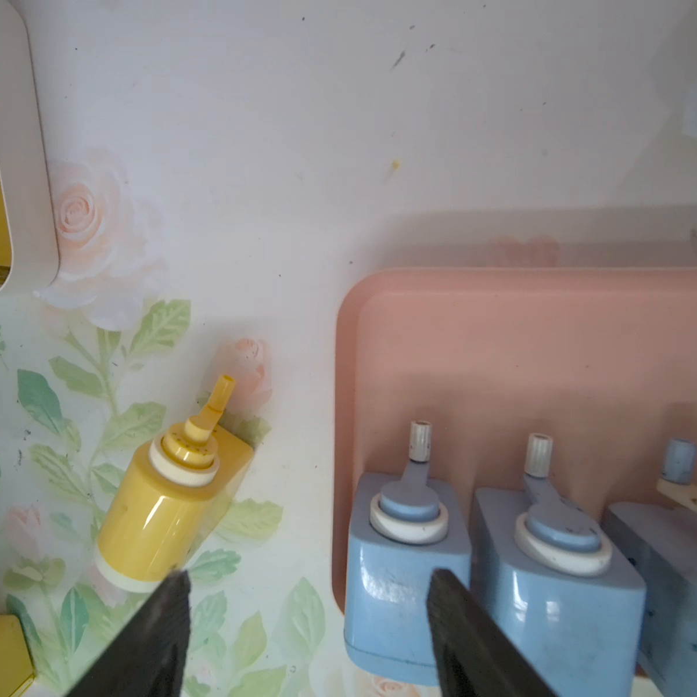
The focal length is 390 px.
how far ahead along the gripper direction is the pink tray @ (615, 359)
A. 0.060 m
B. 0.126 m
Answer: B
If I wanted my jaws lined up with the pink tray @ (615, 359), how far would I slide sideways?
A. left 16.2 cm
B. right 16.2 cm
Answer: B
